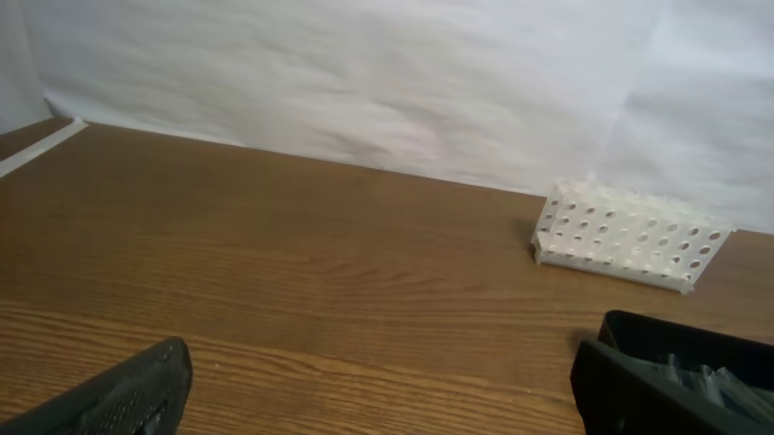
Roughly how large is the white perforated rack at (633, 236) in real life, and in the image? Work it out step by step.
Actual span ~ 19.7 cm
Edge pixels: (541, 216), (713, 254)
Span in the image = sqrt((713 - 541)**2 + (254 - 216)**2) = 176 px
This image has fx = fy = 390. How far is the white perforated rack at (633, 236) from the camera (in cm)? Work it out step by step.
Distance = focal length * actual span / span in the image = 390 * 19.7 / 176 = 43.7 cm
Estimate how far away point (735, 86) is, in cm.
53.3
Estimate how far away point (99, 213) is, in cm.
42.7
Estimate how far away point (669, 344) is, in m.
0.340
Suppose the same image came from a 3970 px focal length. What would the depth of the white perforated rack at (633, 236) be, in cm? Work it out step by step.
Distance = focal length * actual span / span in the image = 3970 * 19.7 / 176 = 444.4 cm
